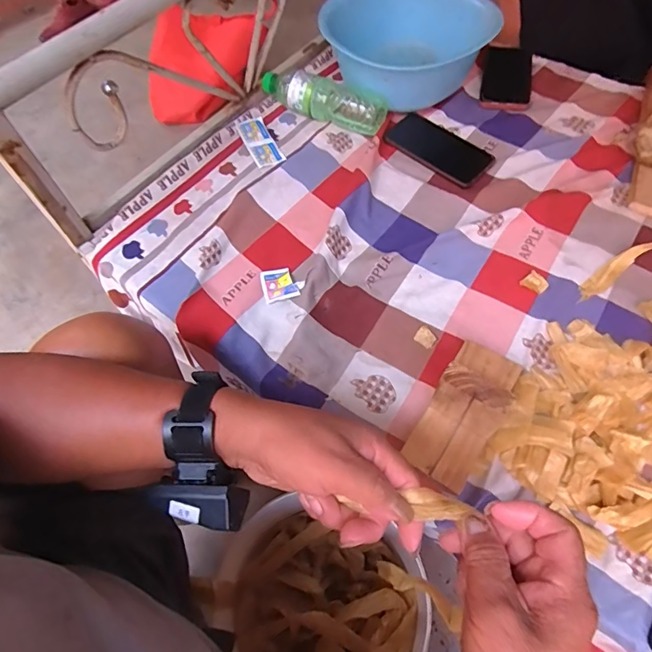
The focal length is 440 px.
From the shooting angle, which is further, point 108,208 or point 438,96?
point 438,96

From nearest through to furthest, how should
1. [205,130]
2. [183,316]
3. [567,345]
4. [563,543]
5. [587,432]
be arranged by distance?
[563,543], [587,432], [567,345], [183,316], [205,130]

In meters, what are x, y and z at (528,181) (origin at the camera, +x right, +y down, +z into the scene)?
(0.296, -0.211, 0.646)

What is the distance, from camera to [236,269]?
0.593 meters

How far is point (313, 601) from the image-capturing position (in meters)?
0.576

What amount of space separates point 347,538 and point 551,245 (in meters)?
0.481

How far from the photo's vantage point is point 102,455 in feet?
1.031

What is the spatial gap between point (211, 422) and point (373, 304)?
0.306 meters

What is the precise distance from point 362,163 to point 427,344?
303 millimetres

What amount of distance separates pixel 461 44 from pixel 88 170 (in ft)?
3.131

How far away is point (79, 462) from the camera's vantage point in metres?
0.314

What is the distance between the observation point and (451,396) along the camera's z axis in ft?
1.392

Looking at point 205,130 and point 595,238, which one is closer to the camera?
point 595,238

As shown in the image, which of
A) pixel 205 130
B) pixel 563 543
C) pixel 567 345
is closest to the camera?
pixel 563 543

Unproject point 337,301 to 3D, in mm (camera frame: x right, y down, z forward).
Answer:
(14, -31, 563)

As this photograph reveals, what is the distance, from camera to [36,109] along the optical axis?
3.953 feet

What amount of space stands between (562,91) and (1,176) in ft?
4.182

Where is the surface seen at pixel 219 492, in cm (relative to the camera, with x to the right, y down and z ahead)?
(-7.4, 11.5, 30.7)

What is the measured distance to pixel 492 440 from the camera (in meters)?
0.454

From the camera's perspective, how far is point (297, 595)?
58.0 centimetres

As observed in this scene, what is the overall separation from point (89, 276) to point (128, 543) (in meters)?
0.765

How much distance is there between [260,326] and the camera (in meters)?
0.555
